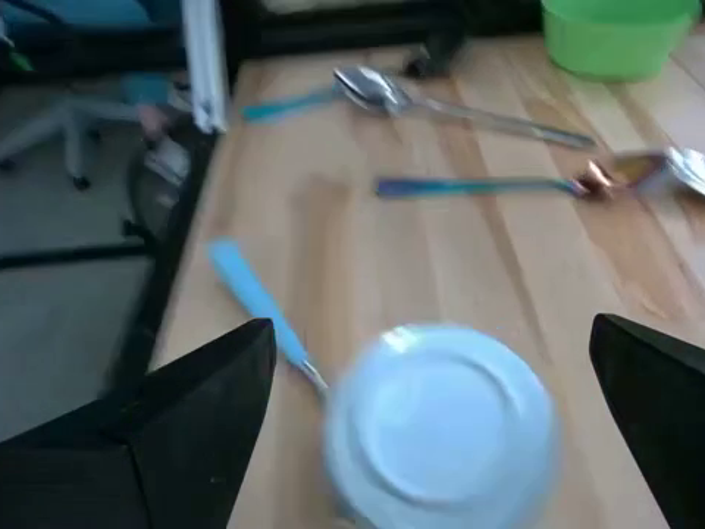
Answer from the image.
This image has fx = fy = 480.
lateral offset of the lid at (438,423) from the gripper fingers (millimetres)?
left 3 mm
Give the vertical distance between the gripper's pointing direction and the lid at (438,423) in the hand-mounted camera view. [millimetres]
down 5 mm
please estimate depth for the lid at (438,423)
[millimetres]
92 mm
